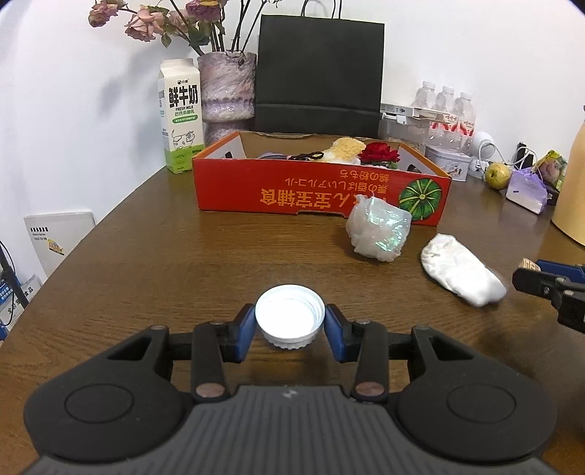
**Question:** Length of the straight line joining the spot at <321, 25> and the spot at <380, 95> (mm)?
**Answer:** about 185 millimetres

**Question:** Need to know how much deeper the spot at <95, 132> is than the spot at <380, 95>. In mm, please.
**Answer:** about 109 millimetres

**Question:** please estimate depth for the spot at <279, 148>
In mm, please.
**Answer:** about 504 millimetres

**Question:** Need depth of the spot at <407, 78> from the camera. In mm, please.
**Answer:** about 540 millimetres

**Question:** Which of these is closer to the viewer: the spot at <321, 25> or the spot at <183, 272>?
**Answer:** the spot at <183, 272>

